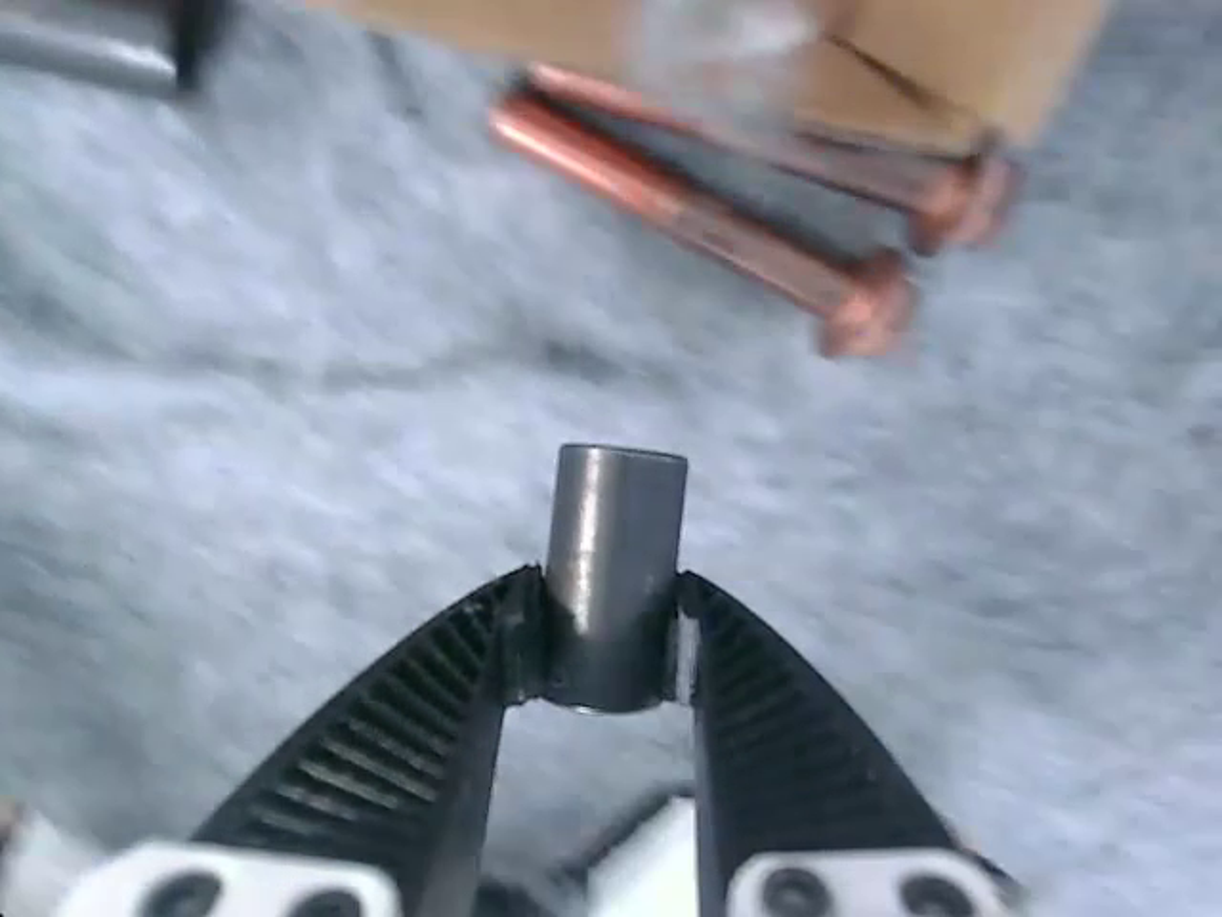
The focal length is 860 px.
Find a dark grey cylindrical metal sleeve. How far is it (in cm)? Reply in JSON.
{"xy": [617, 505], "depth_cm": 11.7}
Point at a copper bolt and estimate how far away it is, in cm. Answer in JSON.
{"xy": [863, 300], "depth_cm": 14.0}
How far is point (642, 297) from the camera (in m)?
0.153
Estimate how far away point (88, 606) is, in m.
0.191
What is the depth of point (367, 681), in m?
0.101
